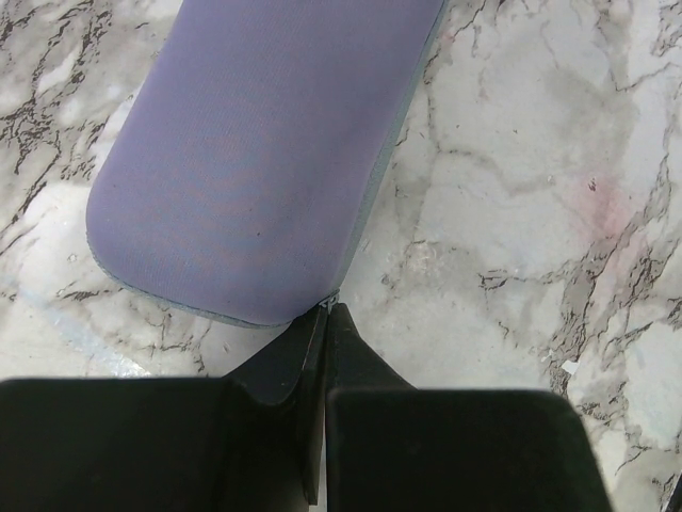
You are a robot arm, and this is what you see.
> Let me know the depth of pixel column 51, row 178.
About 14.1 cm.
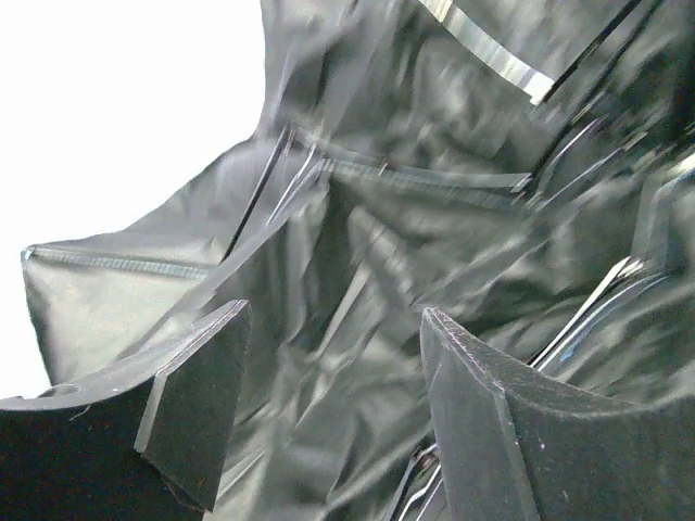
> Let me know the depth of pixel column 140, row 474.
About 7.3 cm.
